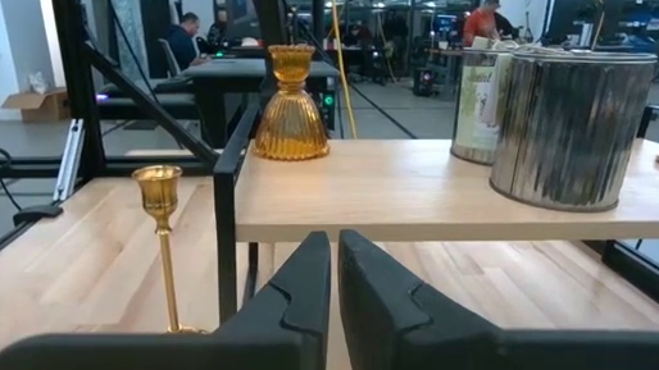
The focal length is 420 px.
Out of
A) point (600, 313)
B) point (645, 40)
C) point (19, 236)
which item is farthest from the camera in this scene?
point (645, 40)

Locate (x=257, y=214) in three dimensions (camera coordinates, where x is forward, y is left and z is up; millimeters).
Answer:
(248, 44, -18)

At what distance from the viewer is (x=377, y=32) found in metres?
4.084

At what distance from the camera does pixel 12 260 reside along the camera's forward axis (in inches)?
18.08

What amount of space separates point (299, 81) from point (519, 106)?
0.569 ft

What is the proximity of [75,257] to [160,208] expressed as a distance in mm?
276

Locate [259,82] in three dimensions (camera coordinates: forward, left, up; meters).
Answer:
(1.073, 0.184, 0.269)

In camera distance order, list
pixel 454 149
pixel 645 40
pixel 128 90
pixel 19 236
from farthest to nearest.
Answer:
pixel 645 40 → pixel 128 90 → pixel 19 236 → pixel 454 149

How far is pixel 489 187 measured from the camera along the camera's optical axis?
306mm

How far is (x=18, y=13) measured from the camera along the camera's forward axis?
3.296m

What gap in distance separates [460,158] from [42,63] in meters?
4.433

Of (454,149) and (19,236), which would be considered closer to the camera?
(454,149)

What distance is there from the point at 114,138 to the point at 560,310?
87.3 cm

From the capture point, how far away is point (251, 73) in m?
1.079

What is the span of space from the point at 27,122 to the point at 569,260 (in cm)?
438.5

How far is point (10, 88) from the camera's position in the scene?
3.342 metres

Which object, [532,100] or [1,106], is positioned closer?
[532,100]

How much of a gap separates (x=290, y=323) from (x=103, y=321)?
38.1 cm

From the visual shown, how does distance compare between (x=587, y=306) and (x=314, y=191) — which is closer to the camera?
(x=314, y=191)

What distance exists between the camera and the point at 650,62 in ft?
0.807

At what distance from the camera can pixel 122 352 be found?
33 millimetres

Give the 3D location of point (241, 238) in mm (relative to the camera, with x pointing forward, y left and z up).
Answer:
(235, 50, -31)

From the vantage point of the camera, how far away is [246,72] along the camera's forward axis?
109.2cm
